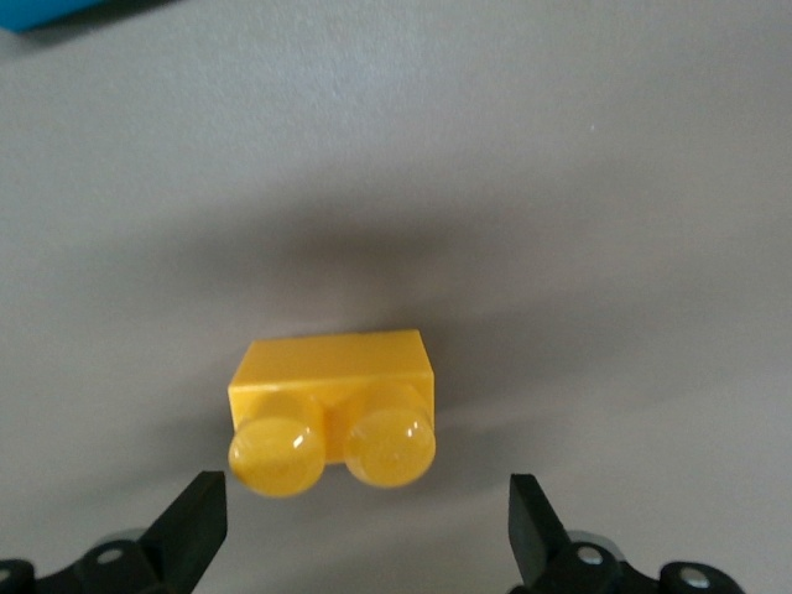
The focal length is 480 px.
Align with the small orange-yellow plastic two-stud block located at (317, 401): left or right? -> Confirmed: left.
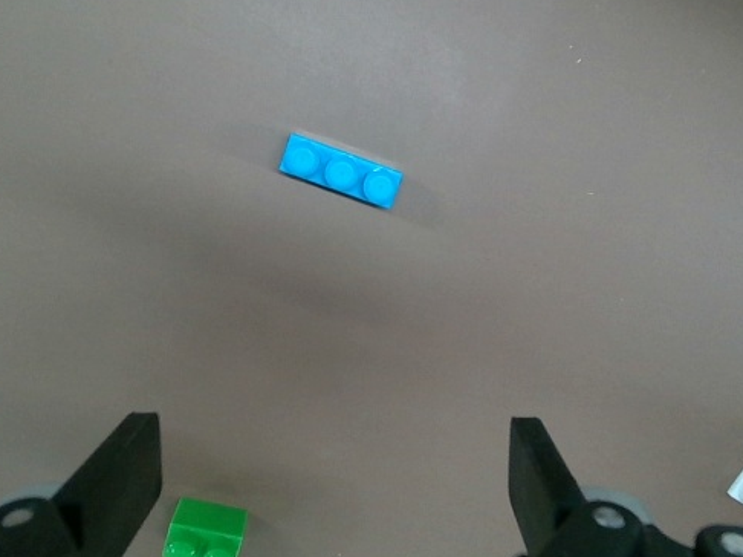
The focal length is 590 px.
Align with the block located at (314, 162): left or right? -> Confirmed: left.
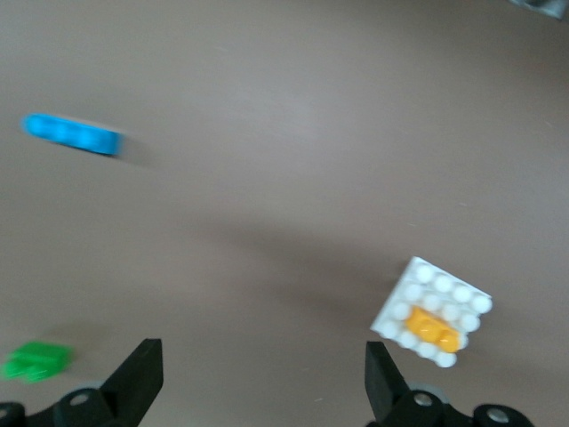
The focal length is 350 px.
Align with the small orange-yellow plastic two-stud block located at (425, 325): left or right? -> Confirmed: right.
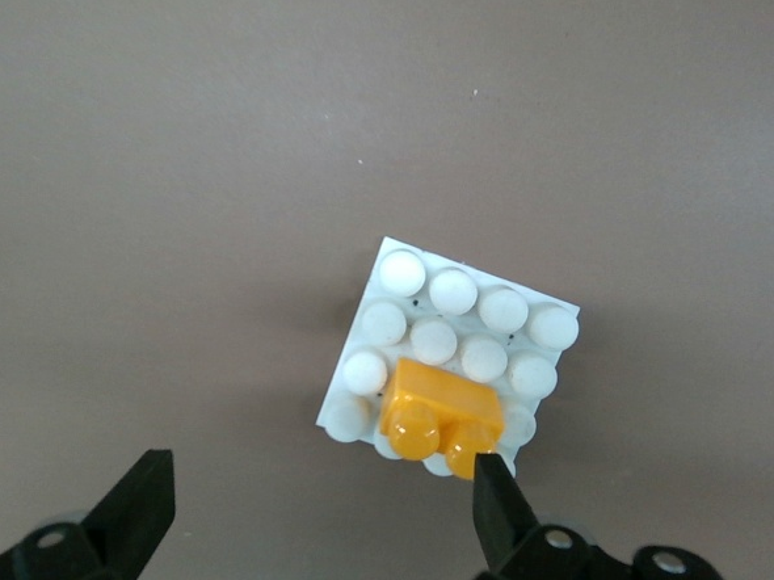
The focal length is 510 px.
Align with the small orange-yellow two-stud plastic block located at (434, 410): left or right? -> Confirmed: right.
